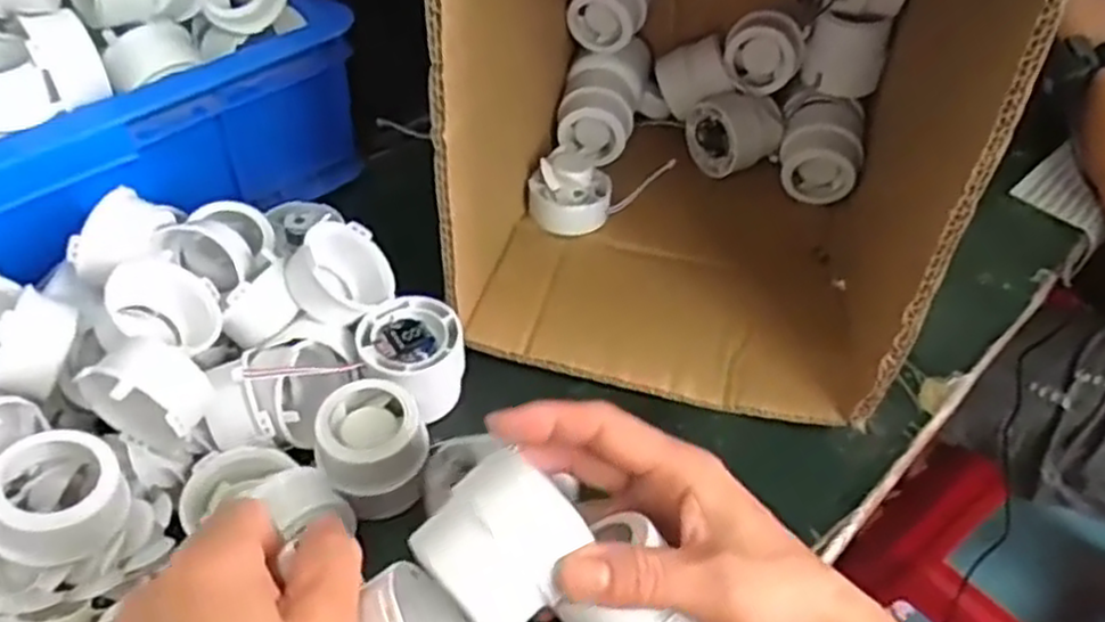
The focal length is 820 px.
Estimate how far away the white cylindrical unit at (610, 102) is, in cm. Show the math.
Endpoints: (637, 38), (598, 165)
True span ~ 9.7 cm
Apparent span = sqrt((637 - 598)**2 + (165 - 38)**2) = 133 px
Depth = focal length * true span / apparent span = 820 * 9.7 / 133 = 59.8 cm
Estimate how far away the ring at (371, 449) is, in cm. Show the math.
Endpoints: (371, 378), (371, 520)
True span ~ 6.9 cm
Apparent span = 520 - 378 = 142 px
Depth = focal length * true span / apparent span = 820 * 6.9 / 142 = 39.8 cm
